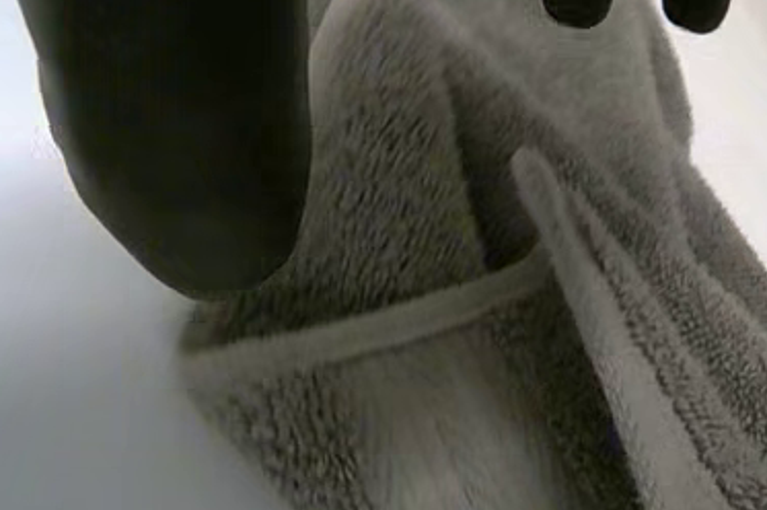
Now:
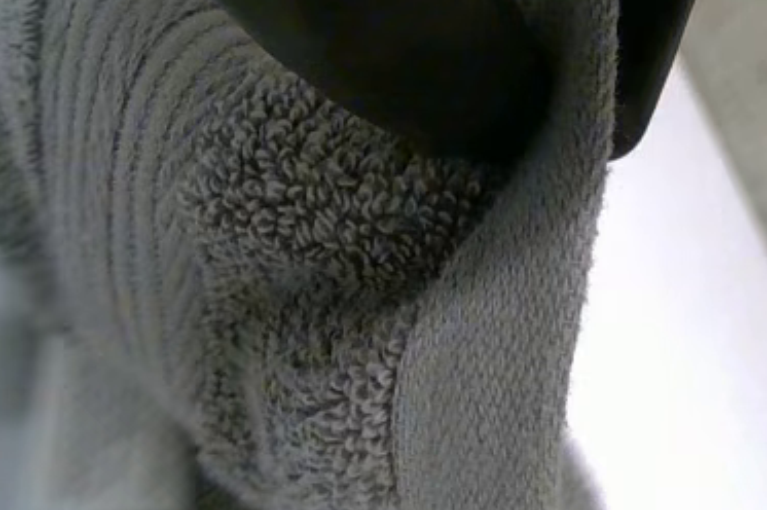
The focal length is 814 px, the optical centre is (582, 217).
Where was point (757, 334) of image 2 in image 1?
out of view
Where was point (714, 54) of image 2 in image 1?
out of view
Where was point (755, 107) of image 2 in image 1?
out of view
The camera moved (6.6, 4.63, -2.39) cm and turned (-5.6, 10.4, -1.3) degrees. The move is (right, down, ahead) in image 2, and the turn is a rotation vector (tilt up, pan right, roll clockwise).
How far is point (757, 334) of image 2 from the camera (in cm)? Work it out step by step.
Same point in image 1: out of view, so can't triangulate
Depth ≈ 61.0 cm
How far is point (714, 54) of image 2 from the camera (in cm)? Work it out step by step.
Same point in image 1: out of view, so can't triangulate
Depth ≈ 68.7 cm
